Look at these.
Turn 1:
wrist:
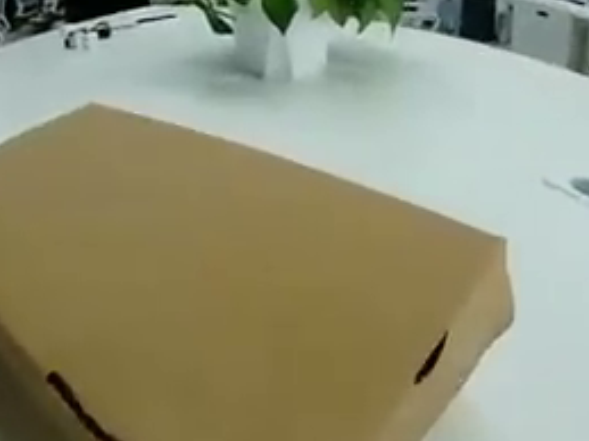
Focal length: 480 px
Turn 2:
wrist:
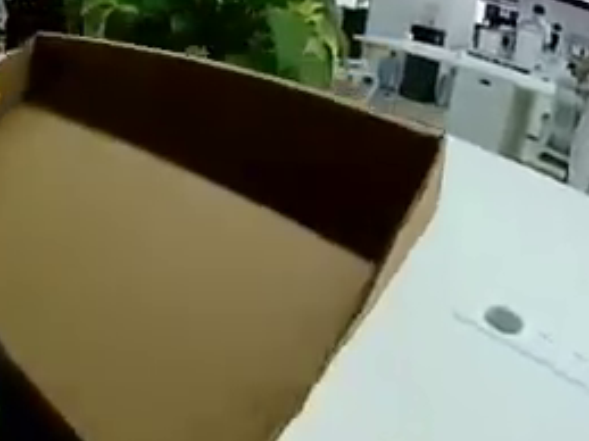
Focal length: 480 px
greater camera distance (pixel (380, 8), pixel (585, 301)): pixel (380, 8)
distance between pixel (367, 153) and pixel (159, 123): 0.122 m
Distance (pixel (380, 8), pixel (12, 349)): 5.849 m
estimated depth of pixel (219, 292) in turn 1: 0.153 m
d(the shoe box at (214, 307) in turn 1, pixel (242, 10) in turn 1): 0.587 m
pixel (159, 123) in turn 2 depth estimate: 0.257 m
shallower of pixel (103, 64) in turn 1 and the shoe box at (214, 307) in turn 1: the shoe box at (214, 307) in turn 1
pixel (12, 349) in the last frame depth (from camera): 0.182 m
